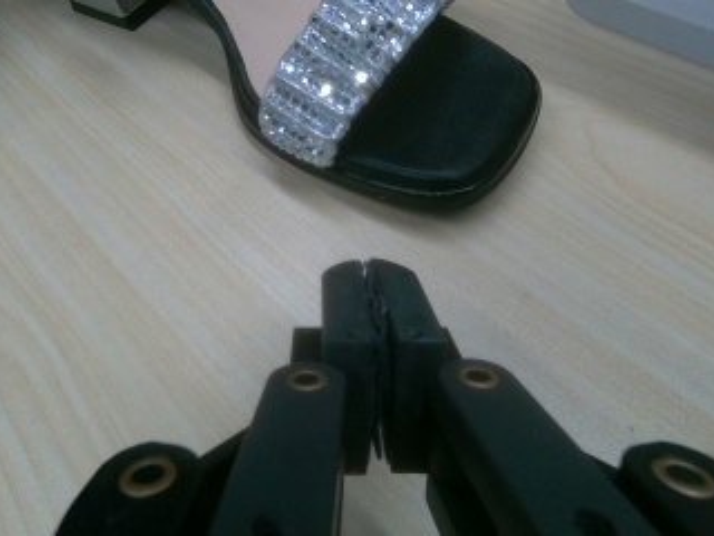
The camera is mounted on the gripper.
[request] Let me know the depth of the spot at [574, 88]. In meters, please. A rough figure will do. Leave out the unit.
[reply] 0.18
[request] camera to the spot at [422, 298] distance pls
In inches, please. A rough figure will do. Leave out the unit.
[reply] 3
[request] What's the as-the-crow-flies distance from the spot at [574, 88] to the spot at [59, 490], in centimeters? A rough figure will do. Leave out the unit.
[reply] 20
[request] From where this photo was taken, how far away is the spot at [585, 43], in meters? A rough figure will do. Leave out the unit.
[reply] 0.19
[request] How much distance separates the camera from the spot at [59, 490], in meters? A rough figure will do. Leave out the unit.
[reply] 0.12
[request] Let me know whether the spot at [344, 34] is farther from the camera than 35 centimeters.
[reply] No.
